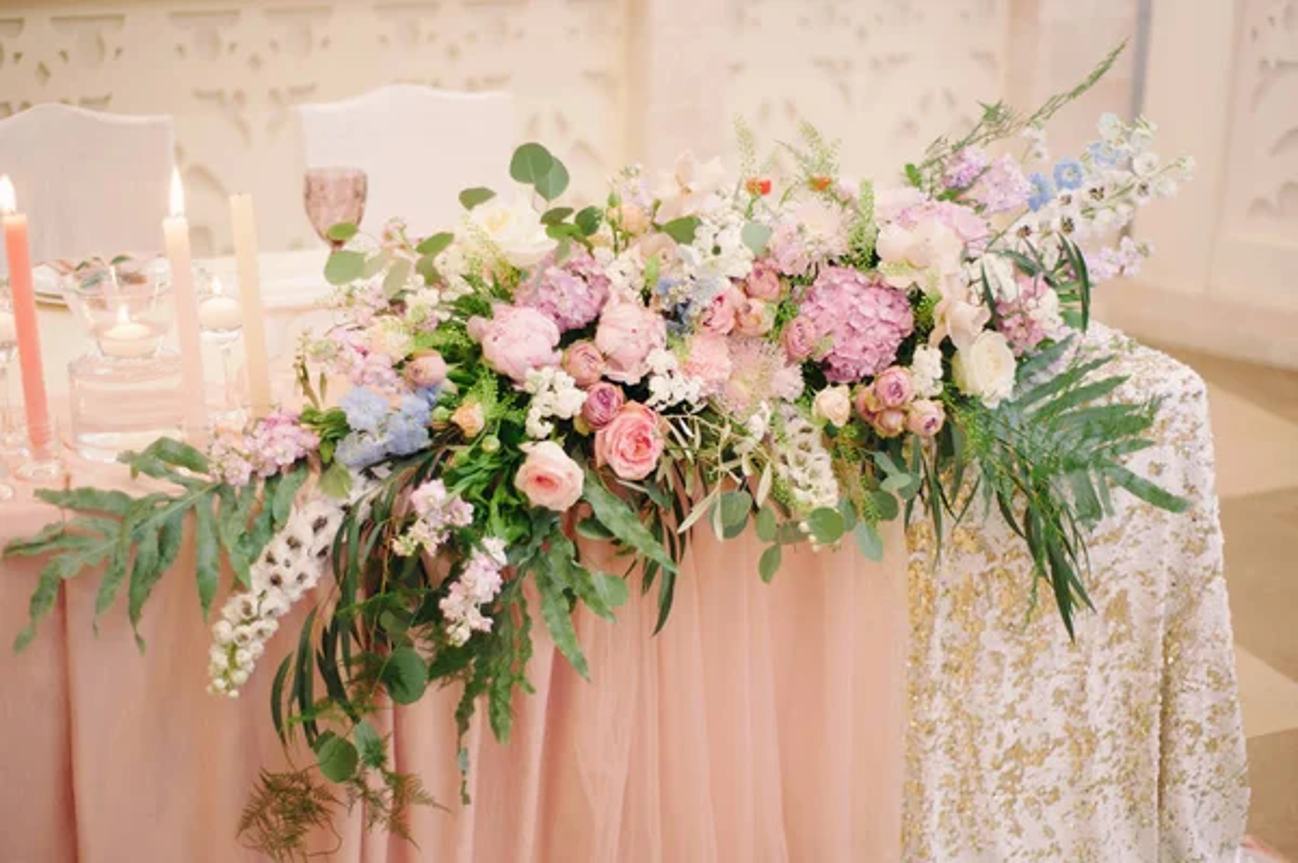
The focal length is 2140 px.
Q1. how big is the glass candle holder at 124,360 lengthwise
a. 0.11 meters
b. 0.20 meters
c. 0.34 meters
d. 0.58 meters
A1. b

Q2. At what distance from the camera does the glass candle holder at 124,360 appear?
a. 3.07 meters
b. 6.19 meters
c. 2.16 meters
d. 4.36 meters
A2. c

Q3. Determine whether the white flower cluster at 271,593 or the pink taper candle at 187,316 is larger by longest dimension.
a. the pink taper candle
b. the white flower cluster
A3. a

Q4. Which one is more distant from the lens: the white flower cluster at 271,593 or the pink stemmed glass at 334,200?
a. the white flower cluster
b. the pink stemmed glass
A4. b

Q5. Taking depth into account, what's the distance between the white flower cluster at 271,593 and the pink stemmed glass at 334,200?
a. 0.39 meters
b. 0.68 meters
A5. b

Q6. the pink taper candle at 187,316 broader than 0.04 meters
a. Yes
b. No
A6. b

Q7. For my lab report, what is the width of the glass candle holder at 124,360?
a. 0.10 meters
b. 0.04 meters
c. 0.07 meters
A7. a

